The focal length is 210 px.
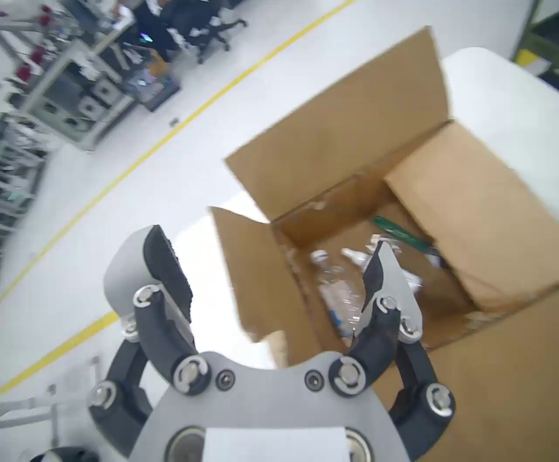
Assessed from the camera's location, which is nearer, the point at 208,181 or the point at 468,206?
the point at 468,206

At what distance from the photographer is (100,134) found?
2.763 m

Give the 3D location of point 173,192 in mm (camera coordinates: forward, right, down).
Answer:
(1705, -812, -334)

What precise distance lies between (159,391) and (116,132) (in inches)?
114.84

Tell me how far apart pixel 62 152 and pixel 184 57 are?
105.49 inches

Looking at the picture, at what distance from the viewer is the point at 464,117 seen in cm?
41.7

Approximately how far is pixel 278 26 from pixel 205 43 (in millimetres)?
834

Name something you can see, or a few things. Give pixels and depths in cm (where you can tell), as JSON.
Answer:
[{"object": "box", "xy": [340, 132], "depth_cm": 26.8}, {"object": "clear bottle", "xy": [339, 293]}]

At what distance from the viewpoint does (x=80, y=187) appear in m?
2.479

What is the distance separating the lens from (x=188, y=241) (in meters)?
0.630

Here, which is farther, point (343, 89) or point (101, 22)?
point (101, 22)

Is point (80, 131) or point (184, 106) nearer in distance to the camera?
point (184, 106)

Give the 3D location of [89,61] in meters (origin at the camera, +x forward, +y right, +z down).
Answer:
(2.282, -2.219, -2.069)

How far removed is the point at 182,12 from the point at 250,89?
1.231m

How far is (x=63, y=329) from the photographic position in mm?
1742

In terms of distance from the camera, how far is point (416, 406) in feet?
0.198

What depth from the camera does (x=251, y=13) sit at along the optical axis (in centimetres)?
226.8

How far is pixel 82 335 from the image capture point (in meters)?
1.610
